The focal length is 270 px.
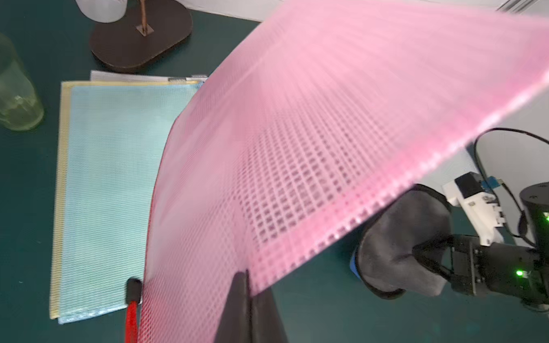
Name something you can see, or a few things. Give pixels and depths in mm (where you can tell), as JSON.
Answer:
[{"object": "cloth", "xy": [401, 235], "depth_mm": 458}, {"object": "pink document bag", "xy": [312, 137]}]

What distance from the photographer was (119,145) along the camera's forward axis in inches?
17.13

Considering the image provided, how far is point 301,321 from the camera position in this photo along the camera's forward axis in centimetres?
46.9

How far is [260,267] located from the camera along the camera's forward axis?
0.094 m

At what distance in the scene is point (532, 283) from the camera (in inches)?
13.57

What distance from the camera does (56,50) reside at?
44.6cm

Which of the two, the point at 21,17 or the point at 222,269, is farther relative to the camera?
the point at 21,17

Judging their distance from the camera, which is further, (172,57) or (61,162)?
(172,57)

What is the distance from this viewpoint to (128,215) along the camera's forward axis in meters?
0.412

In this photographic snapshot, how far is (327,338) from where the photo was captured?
1.564 ft

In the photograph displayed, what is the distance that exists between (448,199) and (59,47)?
2.296ft

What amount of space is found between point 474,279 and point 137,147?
0.517m

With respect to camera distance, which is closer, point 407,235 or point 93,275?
point 93,275

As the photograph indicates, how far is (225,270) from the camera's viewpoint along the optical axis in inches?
4.20

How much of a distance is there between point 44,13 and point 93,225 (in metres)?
0.394

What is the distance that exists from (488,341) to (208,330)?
68.3cm

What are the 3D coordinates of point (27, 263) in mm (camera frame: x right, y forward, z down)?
(-332, 357, 114)

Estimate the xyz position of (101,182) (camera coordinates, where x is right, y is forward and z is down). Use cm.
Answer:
(-27.0, 41.0, 1.5)
